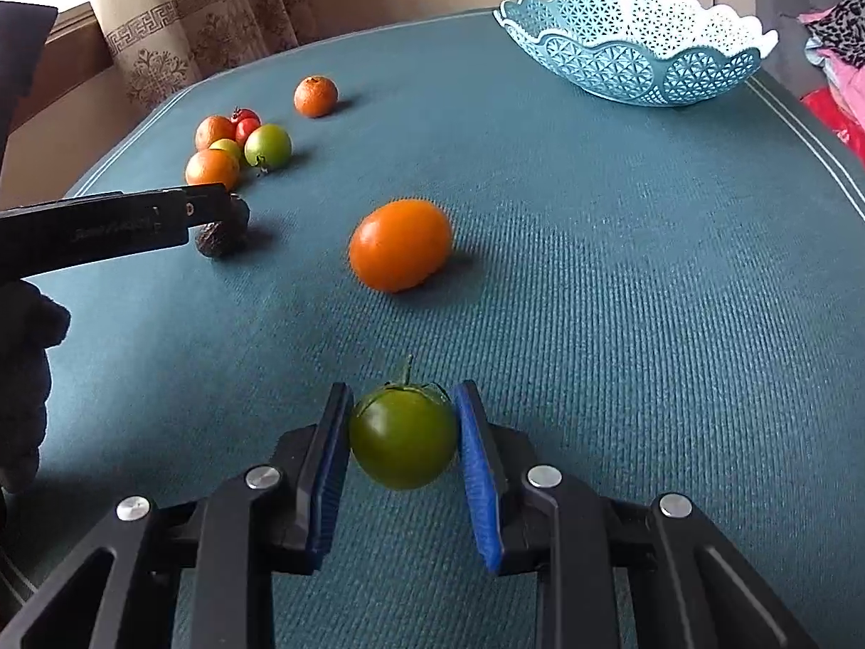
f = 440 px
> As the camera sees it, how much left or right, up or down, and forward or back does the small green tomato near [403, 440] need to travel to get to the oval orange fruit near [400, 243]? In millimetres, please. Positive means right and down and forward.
-1, -54, 67
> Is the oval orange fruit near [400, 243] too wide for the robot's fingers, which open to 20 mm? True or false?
true
